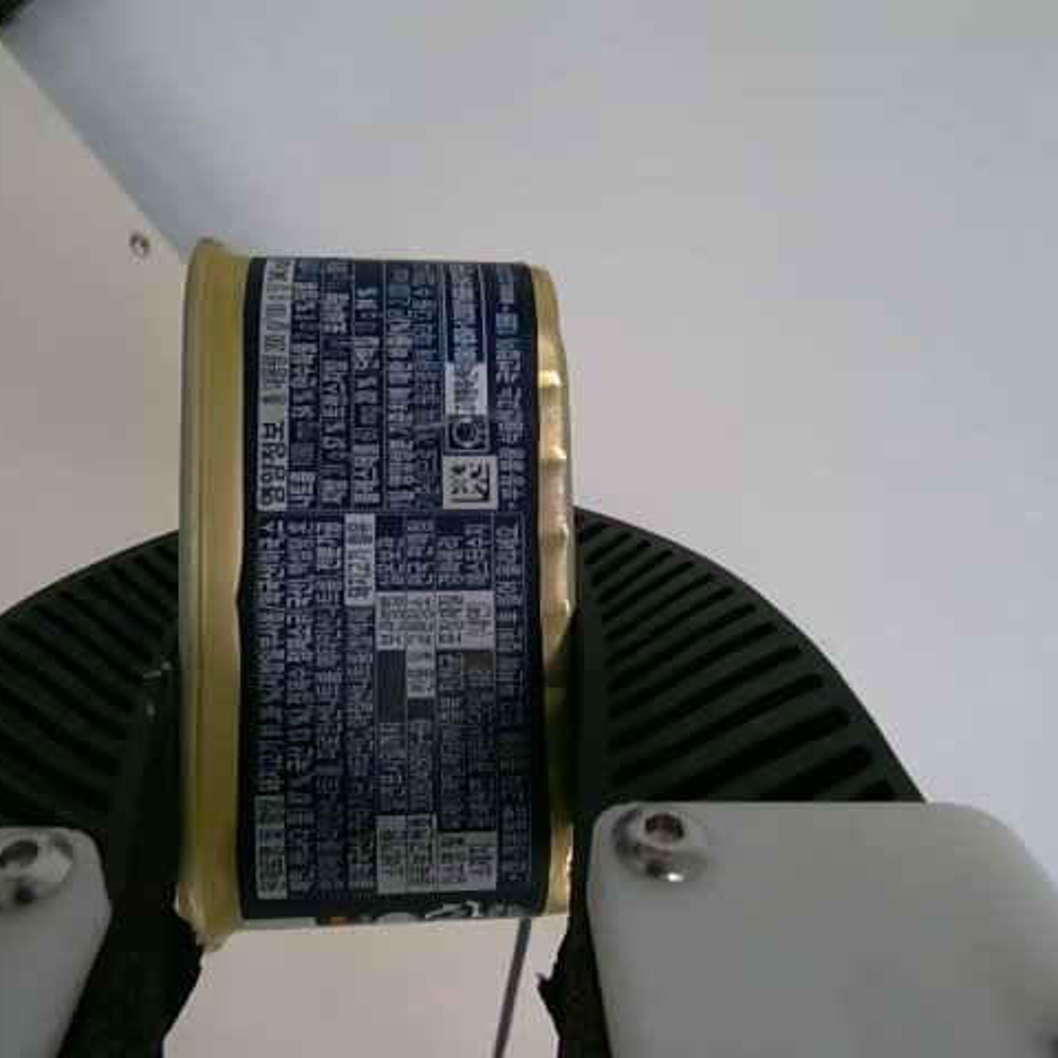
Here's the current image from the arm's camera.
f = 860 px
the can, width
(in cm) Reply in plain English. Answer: I'd say 4.6 cm.
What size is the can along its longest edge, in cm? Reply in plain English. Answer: Looks like 7.9 cm.
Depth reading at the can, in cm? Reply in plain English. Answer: Looks like 10.3 cm.
